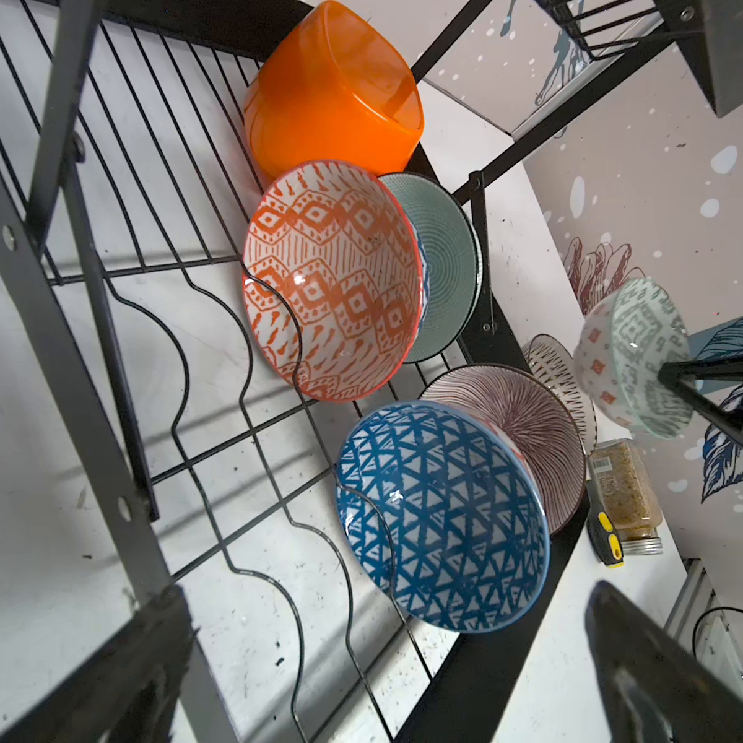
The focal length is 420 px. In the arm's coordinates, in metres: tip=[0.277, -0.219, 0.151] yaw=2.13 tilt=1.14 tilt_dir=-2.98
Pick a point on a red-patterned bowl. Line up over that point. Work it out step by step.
Red-patterned bowl: pixel (330, 277)
Going straight down, the gripper lands at: (179, 614)
Error right in the picture ≈ 0.040 m
Error up in the picture ≈ 0.175 m
Picture right, in the arm's axes = (cos(yaw), sin(yaw)) = (cos(2.13), sin(2.13)) = (-0.531, 0.848)
Picture up, in the arm's axes = (-sin(yaw), cos(yaw)) = (-0.848, -0.531)
Move = error right × picture right + error up × picture up = 0.040 × (-0.531, 0.848) + 0.175 × (-0.848, -0.531) = (-0.170, -0.059) m
Target = tip + move = (0.277, -0.219) + (-0.170, -0.059) = (0.107, -0.278) m
Length of the move = √((-0.170)² + (-0.059)²) = 0.180 m
Lined up to begin with (within 0.02 m)? 0.180 ≥ 0.02, so no
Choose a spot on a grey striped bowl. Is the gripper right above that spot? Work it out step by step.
Grey striped bowl: pixel (508, 412)
Going straight down, the gripper lands at: (179, 614)
Error right in the picture ≈ 0.156 m
Error up in the picture ≈ 0.105 m
Picture right, in the arm's axes = (cos(yaw), sin(yaw)) = (cos(2.13), sin(2.13)) = (-0.531, 0.848)
Picture up, in the arm's axes = (-sin(yaw), cos(yaw)) = (-0.848, -0.531)
Move = error right × picture right + error up × picture up = 0.156 × (-0.531, 0.848) + 0.105 × (-0.848, -0.531) = (-0.172, 0.077) m
Target = tip + move = (0.277, -0.219) + (-0.172, 0.077) = (0.105, -0.142) m
Length of the move = √((-0.172)² + 0.077²) = 0.188 m
Lined up (within 0.02 m)? 0.188 ≥ 0.02, so no
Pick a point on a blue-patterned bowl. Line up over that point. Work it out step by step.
Blue-patterned bowl: pixel (443, 515)
Going straight down, the gripper lands at: (179, 614)
Error right in the picture ≈ 0.115 m
Error up in the picture ≈ 0.044 m
Picture right, in the arm's axes = (cos(yaw), sin(yaw)) = (cos(2.13), sin(2.13)) = (-0.531, 0.848)
Picture up, in the arm's axes = (-sin(yaw), cos(yaw)) = (-0.848, -0.531)
Move = error right × picture right + error up × picture up = 0.115 × (-0.531, 0.848) + 0.044 × (-0.848, -0.531) = (-0.098, 0.074) m
Target = tip + move = (0.277, -0.219) + (-0.098, 0.074) = (0.179, -0.145) m
Length of the move = √((-0.098)² + 0.074²) = 0.123 m
Lined up to begin with (within 0.02 m)? 0.123 ≥ 0.02, so no
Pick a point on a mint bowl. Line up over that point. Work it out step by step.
Mint bowl: pixel (449, 264)
Going straight down, the gripper lands at: (179, 614)
Error right in the picture ≈ 0.086 m
Error up in the picture ≈ 0.171 m
Picture right, in the arm's axes = (cos(yaw), sin(yaw)) = (cos(2.13), sin(2.13)) = (-0.531, 0.848)
Picture up, in the arm's axes = (-sin(yaw), cos(yaw)) = (-0.848, -0.531)
Move = error right × picture right + error up × picture up = 0.086 × (-0.531, 0.848) + 0.171 × (-0.848, -0.531) = (-0.191, -0.018) m
Target = tip + move = (0.277, -0.219) + (-0.191, -0.018) = (0.086, -0.237) m
Length of the move = √((-0.191)² + (-0.018)²) = 0.192 m
Lined up to begin with (within 0.02 m)? 0.192 ≥ 0.02, so no
